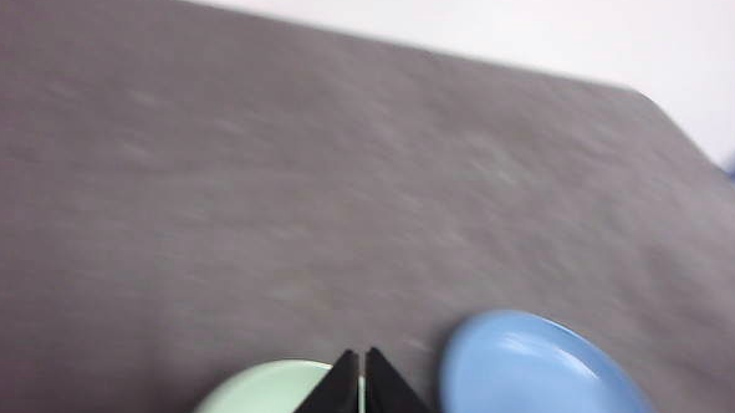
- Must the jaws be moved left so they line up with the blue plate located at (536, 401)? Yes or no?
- no
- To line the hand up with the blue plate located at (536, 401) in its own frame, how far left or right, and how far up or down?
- right 13.8 cm / down 21.5 cm
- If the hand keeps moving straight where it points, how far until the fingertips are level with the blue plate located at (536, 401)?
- about 27.2 cm
